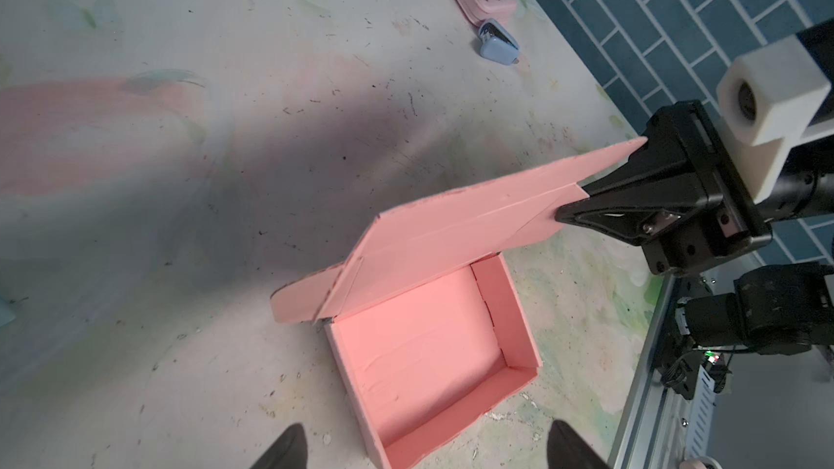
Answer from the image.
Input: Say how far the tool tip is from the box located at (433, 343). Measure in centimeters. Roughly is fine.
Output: Approx. 20 centimeters.
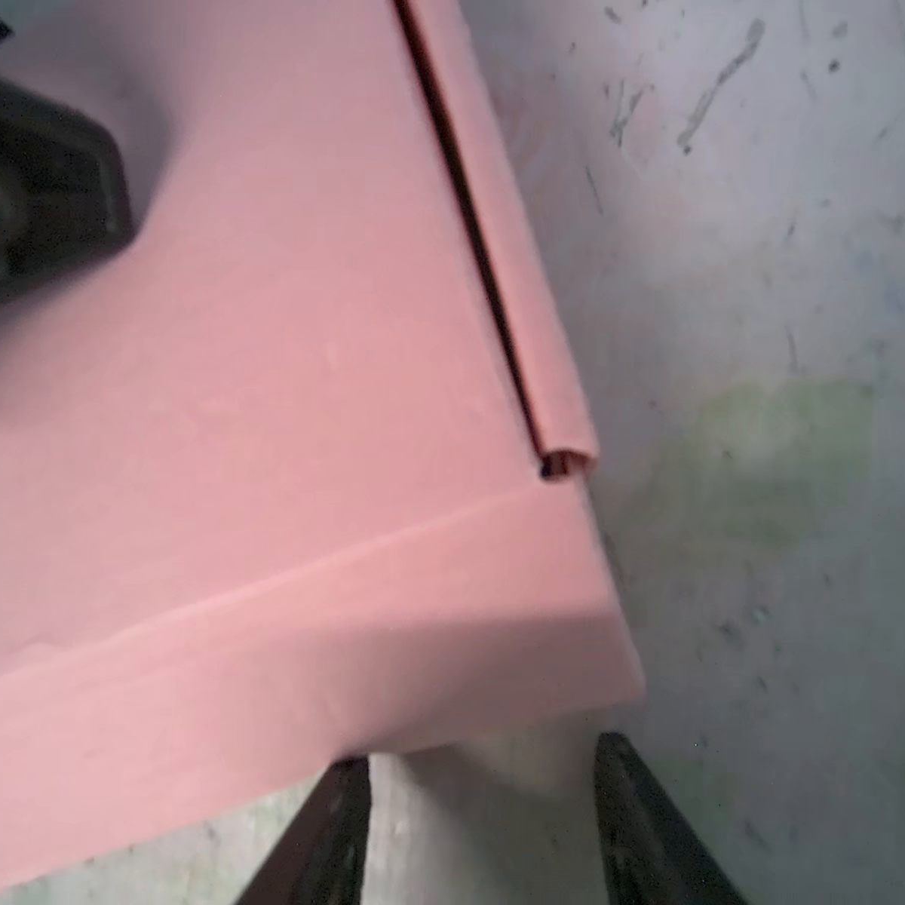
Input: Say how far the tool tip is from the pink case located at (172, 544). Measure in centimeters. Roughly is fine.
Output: Approx. 6 centimeters.
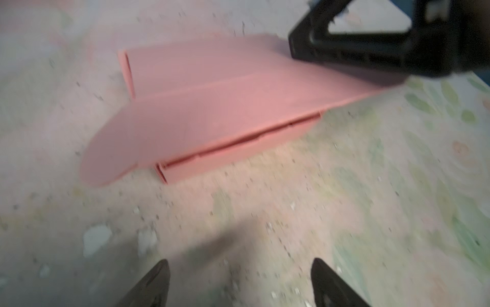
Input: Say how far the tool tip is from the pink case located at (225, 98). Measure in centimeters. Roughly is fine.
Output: Approx. 9 centimeters.
